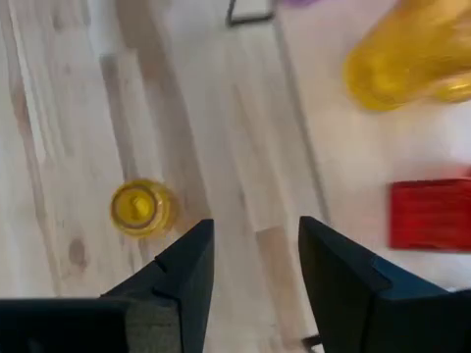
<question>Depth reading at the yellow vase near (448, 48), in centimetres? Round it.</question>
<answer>18 cm</answer>
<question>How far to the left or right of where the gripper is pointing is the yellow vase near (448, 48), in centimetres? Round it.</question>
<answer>12 cm right</answer>
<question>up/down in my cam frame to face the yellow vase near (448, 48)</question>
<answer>up</answer>
